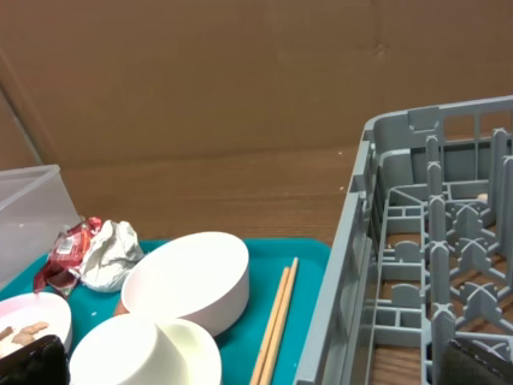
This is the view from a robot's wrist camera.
Tell the distance of the fingers tips to the plate at column 27, row 308.
A. 43.0 centimetres
B. 11.7 centimetres
C. 82.2 centimetres
D. 22.5 centimetres
-> A
